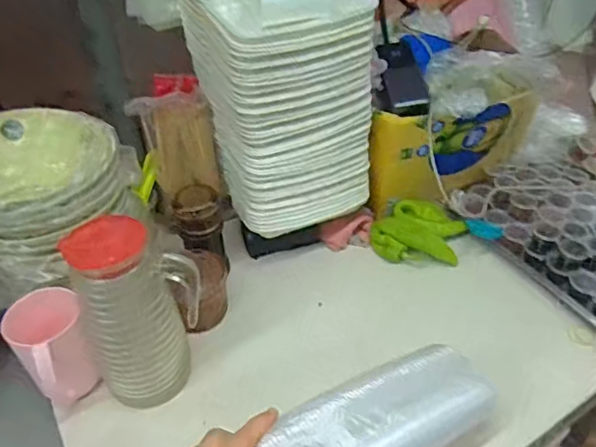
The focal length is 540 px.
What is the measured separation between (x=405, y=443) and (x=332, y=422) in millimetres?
67

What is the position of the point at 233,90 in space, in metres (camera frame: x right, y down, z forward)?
(-0.072, -0.149, 0.608)

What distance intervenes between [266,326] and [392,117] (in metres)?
0.324

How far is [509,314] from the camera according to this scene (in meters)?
0.707

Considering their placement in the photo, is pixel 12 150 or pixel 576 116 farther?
pixel 576 116

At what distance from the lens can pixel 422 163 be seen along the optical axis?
0.756 metres

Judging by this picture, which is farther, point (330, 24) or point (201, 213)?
point (201, 213)

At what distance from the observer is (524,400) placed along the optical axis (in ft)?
2.025

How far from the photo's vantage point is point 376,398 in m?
0.499

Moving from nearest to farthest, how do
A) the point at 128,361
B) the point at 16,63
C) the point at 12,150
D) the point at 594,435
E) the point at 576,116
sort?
the point at 128,361, the point at 12,150, the point at 576,116, the point at 594,435, the point at 16,63

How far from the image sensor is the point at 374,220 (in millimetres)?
809

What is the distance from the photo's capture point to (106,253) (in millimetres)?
514

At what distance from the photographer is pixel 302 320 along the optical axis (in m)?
0.708

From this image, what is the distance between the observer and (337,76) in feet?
2.125

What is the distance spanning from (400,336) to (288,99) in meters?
0.332

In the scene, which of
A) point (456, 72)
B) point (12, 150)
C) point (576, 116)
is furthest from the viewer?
point (576, 116)

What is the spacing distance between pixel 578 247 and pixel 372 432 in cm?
40.8

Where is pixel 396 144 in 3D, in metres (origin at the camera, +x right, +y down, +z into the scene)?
(0.138, -0.110, 0.745)

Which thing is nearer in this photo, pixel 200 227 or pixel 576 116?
pixel 200 227

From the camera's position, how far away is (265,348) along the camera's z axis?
684 mm

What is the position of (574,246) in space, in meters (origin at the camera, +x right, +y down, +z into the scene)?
(0.369, 0.031, 0.700)

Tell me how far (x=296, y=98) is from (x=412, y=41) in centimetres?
26.3

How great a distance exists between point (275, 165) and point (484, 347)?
352mm
